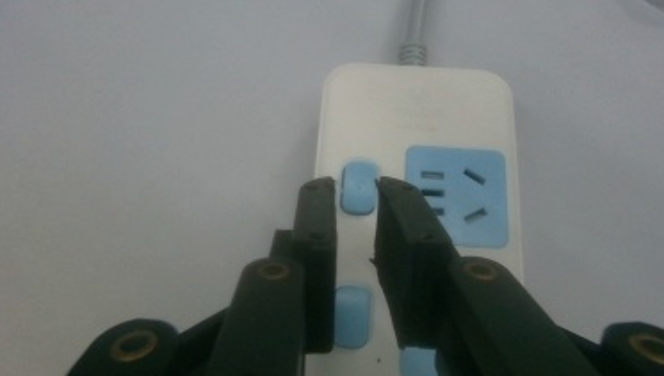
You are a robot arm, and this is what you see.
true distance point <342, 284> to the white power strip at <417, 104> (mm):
70
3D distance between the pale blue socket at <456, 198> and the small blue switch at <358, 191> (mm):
33
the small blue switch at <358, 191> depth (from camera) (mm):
133
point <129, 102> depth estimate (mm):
176
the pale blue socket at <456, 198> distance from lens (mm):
132
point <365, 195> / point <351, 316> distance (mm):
40
